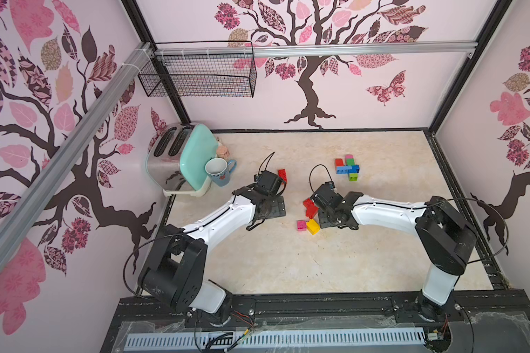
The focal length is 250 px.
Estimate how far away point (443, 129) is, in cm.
123.1
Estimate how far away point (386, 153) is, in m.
1.16
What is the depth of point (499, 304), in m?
0.77
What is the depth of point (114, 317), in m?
0.75
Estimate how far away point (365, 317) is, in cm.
74.5
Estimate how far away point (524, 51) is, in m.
0.77
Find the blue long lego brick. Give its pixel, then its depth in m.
(347, 169), 1.058 m
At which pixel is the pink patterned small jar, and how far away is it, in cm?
(222, 152), 101.0 cm
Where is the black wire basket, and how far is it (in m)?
(228, 69), 0.958 m
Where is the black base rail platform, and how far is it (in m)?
(388, 314), 0.744 m
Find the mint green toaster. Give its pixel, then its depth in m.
(176, 158), 0.913 m
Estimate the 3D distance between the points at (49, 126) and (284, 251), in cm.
70.8
